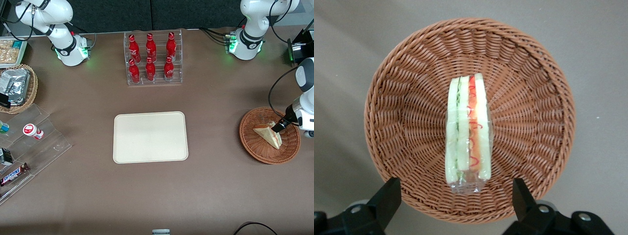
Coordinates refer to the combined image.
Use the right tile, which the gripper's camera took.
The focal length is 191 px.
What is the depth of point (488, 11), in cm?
28.4
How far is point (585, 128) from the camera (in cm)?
31.2
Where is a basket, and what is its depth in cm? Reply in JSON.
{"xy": [403, 97], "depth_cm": 29.7}
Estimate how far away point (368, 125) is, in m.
0.269
